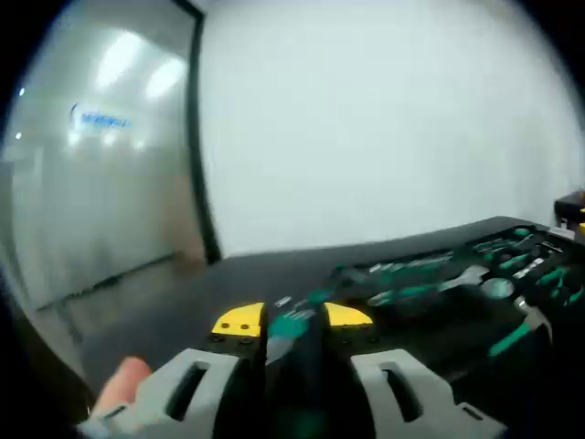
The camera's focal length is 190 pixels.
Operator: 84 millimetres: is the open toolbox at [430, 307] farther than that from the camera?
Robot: yes
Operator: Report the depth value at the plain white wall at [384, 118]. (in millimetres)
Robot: 539 millimetres
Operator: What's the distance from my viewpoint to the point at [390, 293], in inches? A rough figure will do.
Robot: 9 inches
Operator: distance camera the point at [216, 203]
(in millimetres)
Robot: 788 millimetres
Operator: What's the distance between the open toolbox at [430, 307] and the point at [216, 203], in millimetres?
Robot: 816 millimetres
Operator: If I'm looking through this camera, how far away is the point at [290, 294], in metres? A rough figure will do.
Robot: 0.31 metres
